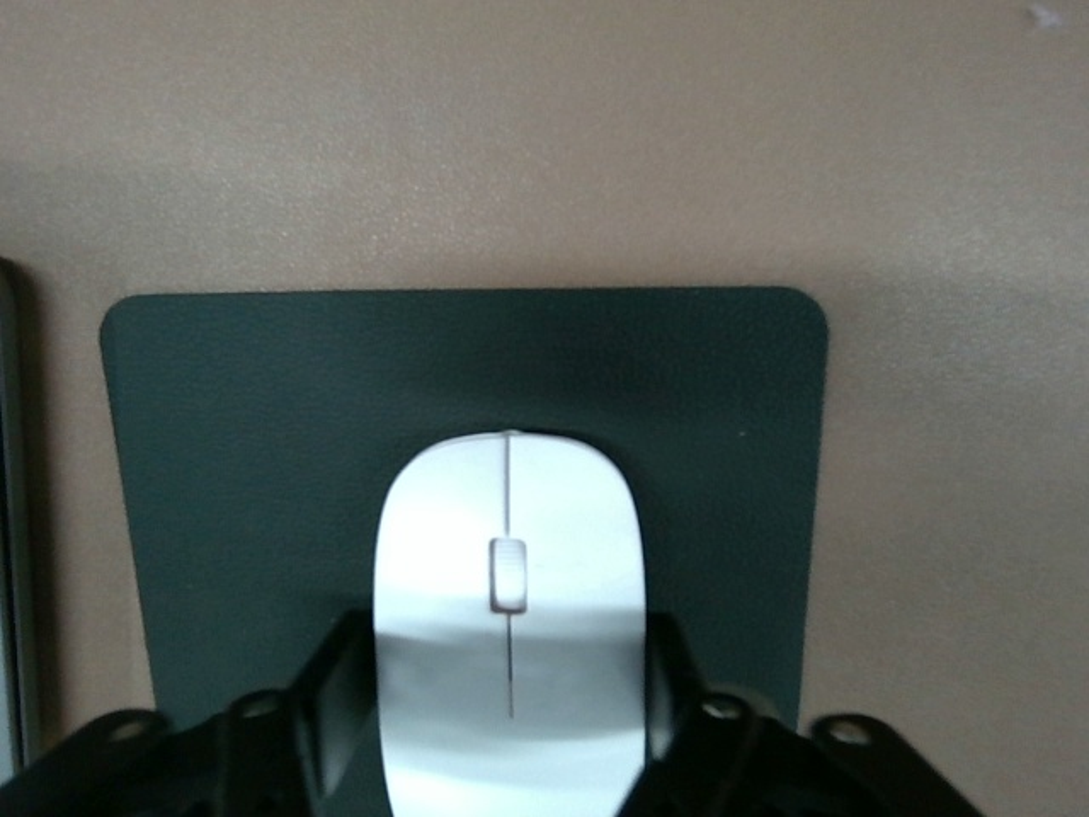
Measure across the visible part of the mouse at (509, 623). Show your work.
Physical size ≈ 5.7 cm
Edges: (375, 623), (645, 623)
Size in the image = 645 - 375 = 270 px
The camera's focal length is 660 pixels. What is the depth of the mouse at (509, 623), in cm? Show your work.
Depth = focal length × physical size / size in the image = 660 × 5.7 / 270 = 13.9 cm
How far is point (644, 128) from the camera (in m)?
0.14
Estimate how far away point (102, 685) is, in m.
0.16
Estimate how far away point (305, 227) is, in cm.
13.9
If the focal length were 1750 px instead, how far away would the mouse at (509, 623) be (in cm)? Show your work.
Depth = focal length × physical size / size in the image = 1750 × 5.7 / 270 = 36.9 cm
